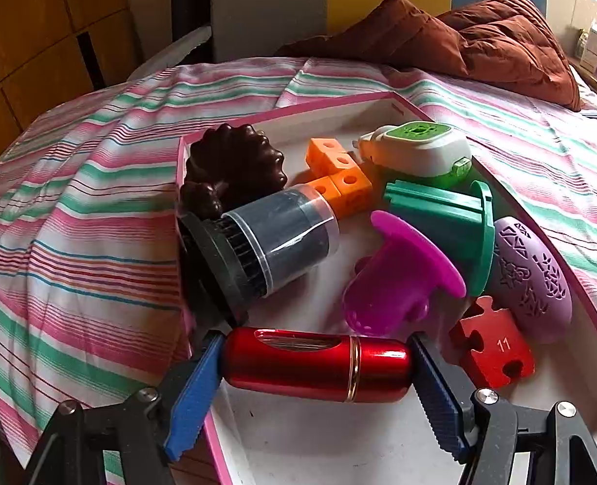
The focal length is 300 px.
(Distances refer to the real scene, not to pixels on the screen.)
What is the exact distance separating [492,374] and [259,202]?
0.435 feet

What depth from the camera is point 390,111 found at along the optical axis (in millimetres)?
243

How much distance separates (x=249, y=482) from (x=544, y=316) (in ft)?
0.512

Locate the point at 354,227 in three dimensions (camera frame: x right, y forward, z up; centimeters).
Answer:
(3.4, 17.8, 0.9)

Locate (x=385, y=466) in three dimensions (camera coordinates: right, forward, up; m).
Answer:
(0.036, 0.098, -0.097)

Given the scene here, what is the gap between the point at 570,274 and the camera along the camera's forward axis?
0.111 meters

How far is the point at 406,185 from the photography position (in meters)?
0.150

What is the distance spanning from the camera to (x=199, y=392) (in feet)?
0.274

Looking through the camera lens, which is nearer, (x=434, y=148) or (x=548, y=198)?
(x=434, y=148)

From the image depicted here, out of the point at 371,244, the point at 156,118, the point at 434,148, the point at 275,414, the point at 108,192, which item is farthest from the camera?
the point at 156,118

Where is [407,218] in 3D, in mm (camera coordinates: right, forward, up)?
(55, 143, 12)

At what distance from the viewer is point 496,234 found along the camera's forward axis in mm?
136

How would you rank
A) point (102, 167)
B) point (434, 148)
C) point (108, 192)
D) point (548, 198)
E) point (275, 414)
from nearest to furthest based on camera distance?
point (275, 414)
point (434, 148)
point (548, 198)
point (108, 192)
point (102, 167)

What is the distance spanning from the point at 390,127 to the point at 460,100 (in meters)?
0.190

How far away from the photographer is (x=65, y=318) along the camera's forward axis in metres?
0.160

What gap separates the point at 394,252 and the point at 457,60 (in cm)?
36.6

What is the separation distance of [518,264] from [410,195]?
0.069 metres

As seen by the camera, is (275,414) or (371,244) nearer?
(275,414)

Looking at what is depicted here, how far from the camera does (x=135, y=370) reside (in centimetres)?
13.6

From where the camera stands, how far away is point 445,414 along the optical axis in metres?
0.067

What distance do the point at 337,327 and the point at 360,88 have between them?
0.282 m

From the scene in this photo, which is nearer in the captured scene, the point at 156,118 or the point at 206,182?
the point at 206,182

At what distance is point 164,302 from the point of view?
163 millimetres
